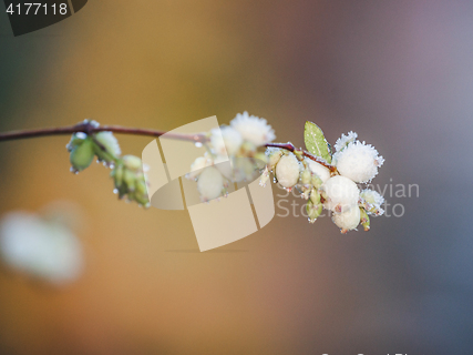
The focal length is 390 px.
### please estimate depth for the cluster of berries located at x=294, y=168
In centimetres, please.
8.8 cm.

### If I'm looking through this camera, how far away is the green leaf? In centimetres, please.
9.8 cm.

### Camera distance of the surface at x=126, y=184? In centimetres, please.
6.6 cm.

### What's the distance from my viewpoint to the surface at x=239, y=166? In centimetres, please.
7.3 cm.

### what depth is the surface at x=156, y=173 at
In centimetres, please.
8.2 cm.

